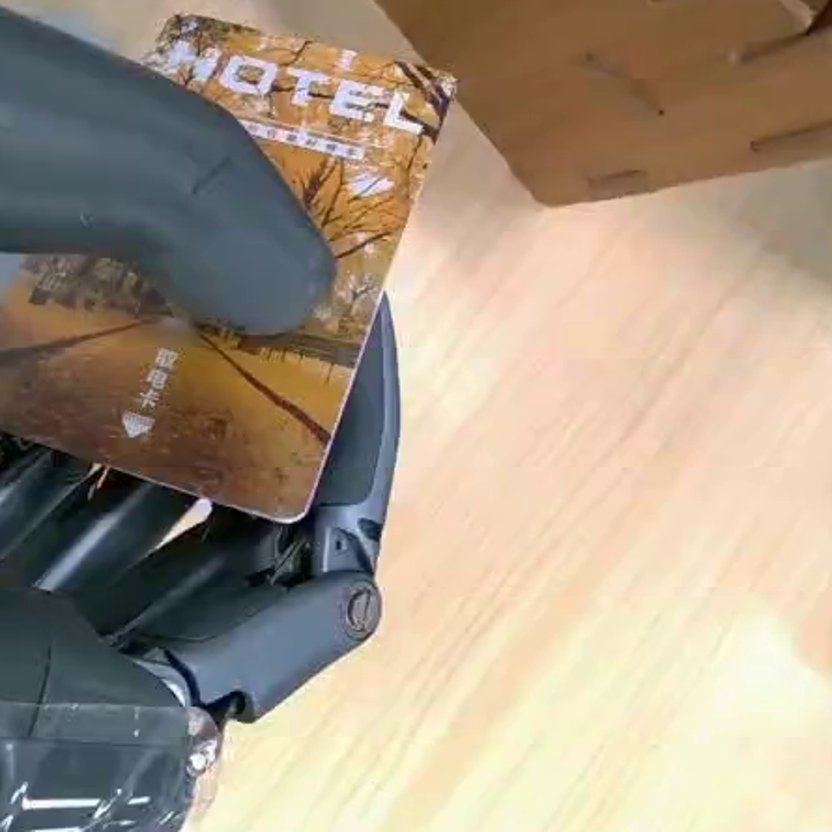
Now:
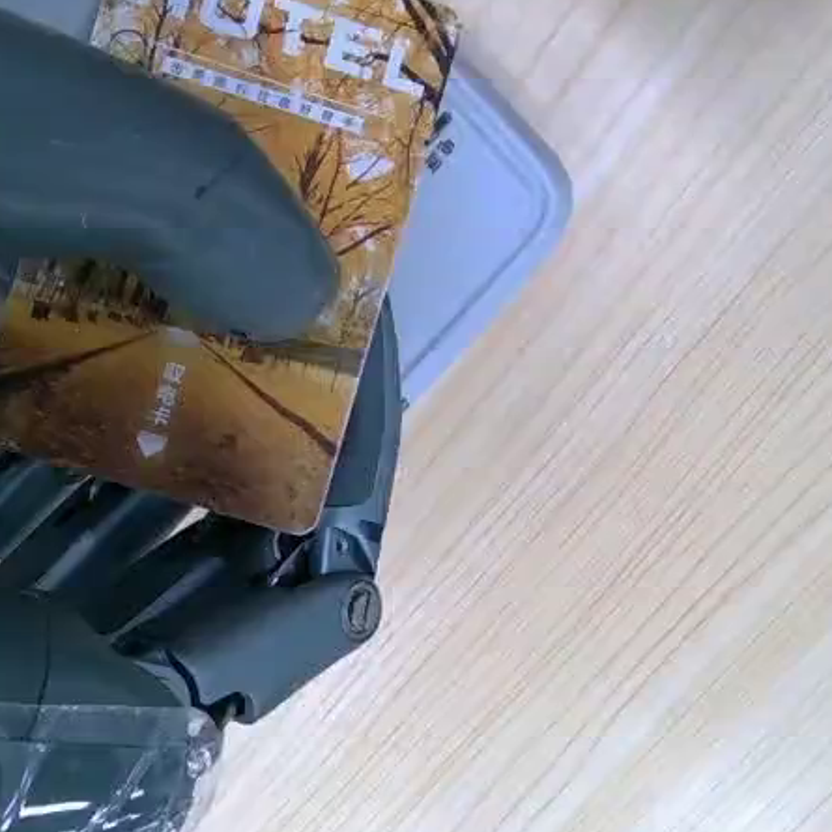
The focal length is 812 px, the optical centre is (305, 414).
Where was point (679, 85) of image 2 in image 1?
[451, 263]
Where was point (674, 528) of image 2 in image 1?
[459, 558]
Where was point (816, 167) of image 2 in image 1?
[529, 320]
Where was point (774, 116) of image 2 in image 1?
[504, 287]
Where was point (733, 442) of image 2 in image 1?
[493, 496]
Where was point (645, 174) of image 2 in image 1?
[434, 314]
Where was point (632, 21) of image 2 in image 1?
[424, 223]
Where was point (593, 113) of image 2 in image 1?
[403, 273]
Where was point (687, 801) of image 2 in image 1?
[478, 789]
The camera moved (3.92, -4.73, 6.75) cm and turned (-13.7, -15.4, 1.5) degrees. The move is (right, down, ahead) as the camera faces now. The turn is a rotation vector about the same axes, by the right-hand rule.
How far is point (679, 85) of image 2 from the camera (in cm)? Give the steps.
Same point in image 1: (451, 263)
Lens distortion: small
Corrected for the turn = (451, 263) rotated by (13.7, 15.4, -1.5) degrees = (711, 13)
Parallax in y = 13 − 85 = -72 px
Pixels from centre = 13 − 414 = -401 px
Depth = (focal length × move down − pixels from centre × move ahead) / parallax = (812 × (-4.73) − (-401) × 6.75) / (-72) = (-3840.76 − (-2706.75)) / (-72) = -1134.01 / (-72) = 15.8 cm
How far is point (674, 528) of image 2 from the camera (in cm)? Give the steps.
Same point in image 1: (459, 558)
Lens distortion: small
Corrected for the turn = (459, 558) rotated by (13.7, 15.4, -1.5) degrees = (702, 358)
Parallax in y = 358 − 528 = -170 px
Pixels from centre = 358 − 414 = -56 px
Depth = (focal length × move down − pixels from centre × move ahead) / parallax = (812 × (-4.73) − (-56) × 6.75) / (-170) = (-3840.76 − (-378)) / (-170) = -3462.76 / (-170) = 20.4 cm
